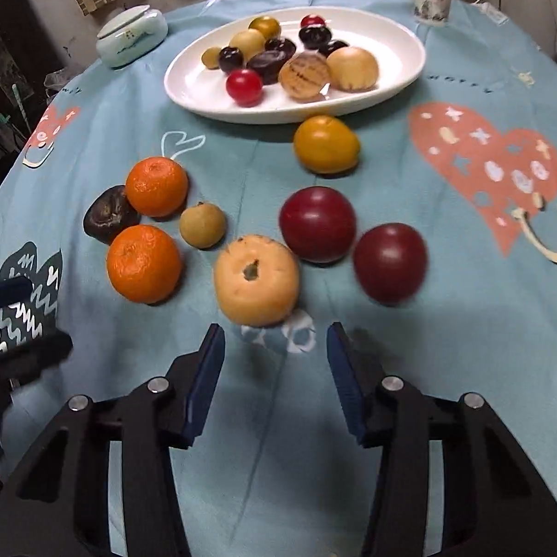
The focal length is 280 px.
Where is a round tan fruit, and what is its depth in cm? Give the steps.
Position in the image: (255, 272)
Edge pixels: (256, 235), (256, 327)
Size in pixels = 327 - 235 = 92 px
Real size ≈ 4.6 cm
Distance = focal length · real size / size in pixels = 280 · 4.6 / 92 = 14.0 cm
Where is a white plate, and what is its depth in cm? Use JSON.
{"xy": [196, 88], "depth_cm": 23.9}
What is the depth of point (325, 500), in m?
0.103
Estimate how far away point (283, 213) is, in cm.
14.2
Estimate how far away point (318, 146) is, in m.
0.159
